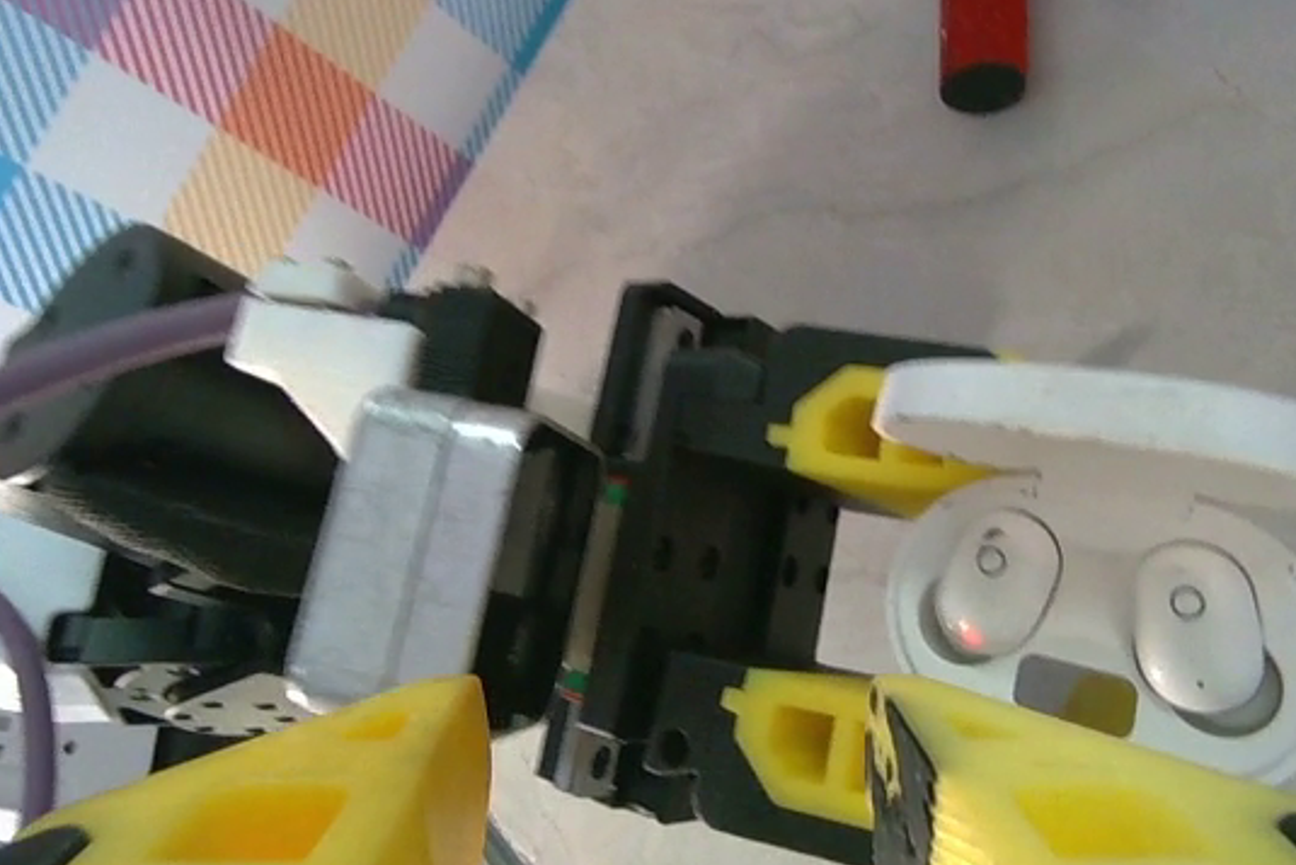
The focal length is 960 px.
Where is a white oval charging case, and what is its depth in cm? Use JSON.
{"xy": [1132, 461], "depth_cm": 11.6}
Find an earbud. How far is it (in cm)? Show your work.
Position in the image: (991, 594)
Edge pixels: (955, 654), (1036, 521)
Span in the image = √((1036 − 955)² + (654 − 521)²) = 156 px
True span ≈ 2.3 cm
Distance = focal length × true span ÷ span in the image = 960 × 2.3 ÷ 156 = 14.2 cm
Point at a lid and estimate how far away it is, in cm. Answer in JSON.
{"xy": [1212, 442], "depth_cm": 10.4}
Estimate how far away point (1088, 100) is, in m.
0.419
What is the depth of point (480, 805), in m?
0.090
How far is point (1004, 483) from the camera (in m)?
0.145
